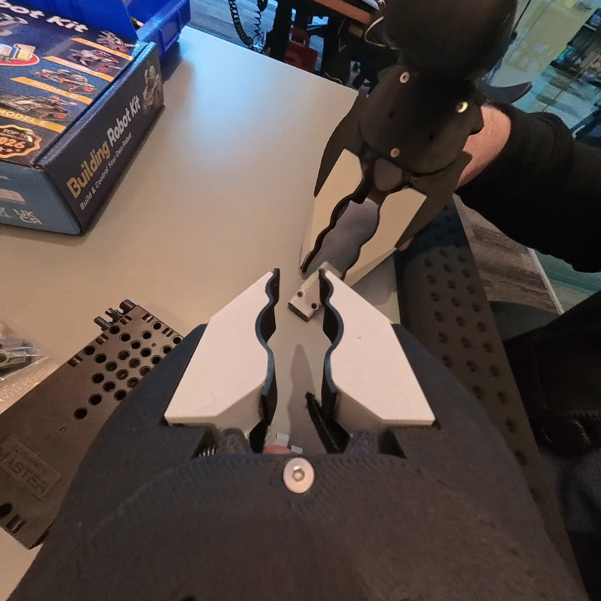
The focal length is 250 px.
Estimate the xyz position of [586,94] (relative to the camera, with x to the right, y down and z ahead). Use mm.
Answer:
(3362, -2430, 2968)

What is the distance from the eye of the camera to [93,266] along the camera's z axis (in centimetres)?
19.5

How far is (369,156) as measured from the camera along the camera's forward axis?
183mm

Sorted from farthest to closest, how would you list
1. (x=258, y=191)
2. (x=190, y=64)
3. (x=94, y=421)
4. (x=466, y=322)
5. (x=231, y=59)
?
(x=231, y=59), (x=190, y=64), (x=258, y=191), (x=466, y=322), (x=94, y=421)

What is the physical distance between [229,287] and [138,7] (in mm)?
480

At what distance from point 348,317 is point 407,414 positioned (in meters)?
0.041

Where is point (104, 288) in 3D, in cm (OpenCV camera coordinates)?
(-14.7, -0.9, 18.9)

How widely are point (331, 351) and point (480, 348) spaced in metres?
0.213

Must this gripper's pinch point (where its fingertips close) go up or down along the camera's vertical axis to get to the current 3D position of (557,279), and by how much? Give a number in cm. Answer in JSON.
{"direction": "up", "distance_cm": 12.1}

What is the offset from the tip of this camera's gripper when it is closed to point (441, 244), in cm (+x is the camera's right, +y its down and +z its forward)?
(16.2, -4.9, 13.9)

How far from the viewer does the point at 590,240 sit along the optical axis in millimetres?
272

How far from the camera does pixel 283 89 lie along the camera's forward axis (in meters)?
0.419

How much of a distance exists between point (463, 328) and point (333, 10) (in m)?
1.615

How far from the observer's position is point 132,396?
6.8 centimetres

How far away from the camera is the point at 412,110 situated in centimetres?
16.4

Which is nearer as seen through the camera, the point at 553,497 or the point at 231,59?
the point at 553,497

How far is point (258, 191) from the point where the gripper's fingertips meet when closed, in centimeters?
17.7

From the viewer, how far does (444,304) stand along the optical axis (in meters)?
0.244

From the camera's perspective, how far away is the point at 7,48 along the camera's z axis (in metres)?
0.200

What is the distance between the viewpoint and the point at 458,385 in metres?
0.072

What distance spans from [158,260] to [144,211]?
0.186 feet

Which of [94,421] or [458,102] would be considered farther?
[458,102]

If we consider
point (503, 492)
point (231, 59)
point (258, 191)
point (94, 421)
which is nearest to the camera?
point (503, 492)

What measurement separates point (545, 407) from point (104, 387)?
0.340 metres

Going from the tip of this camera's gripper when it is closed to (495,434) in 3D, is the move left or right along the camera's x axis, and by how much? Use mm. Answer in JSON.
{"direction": "right", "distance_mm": 46}

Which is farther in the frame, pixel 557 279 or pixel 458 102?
pixel 557 279

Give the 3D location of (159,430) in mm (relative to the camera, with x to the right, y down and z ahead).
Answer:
(-34, 31, 61)
